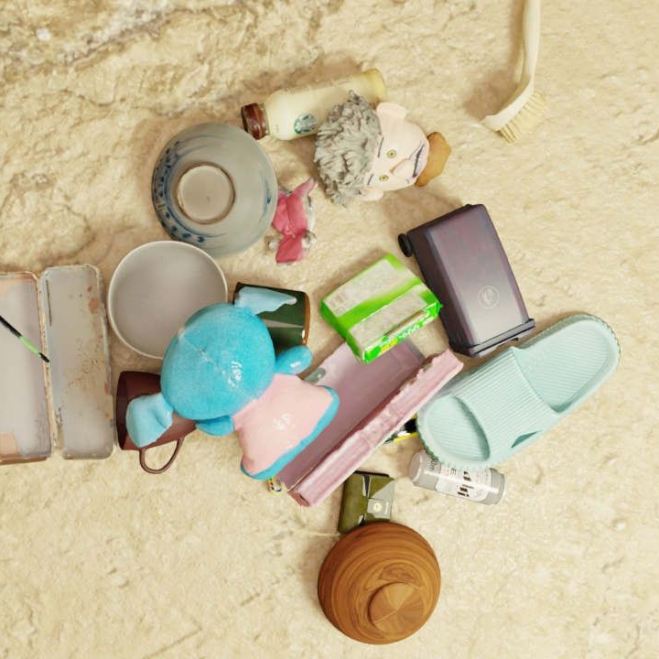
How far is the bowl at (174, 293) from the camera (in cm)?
93.3
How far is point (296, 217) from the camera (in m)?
0.935
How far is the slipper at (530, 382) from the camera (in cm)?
96.2
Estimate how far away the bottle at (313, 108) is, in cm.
95.0
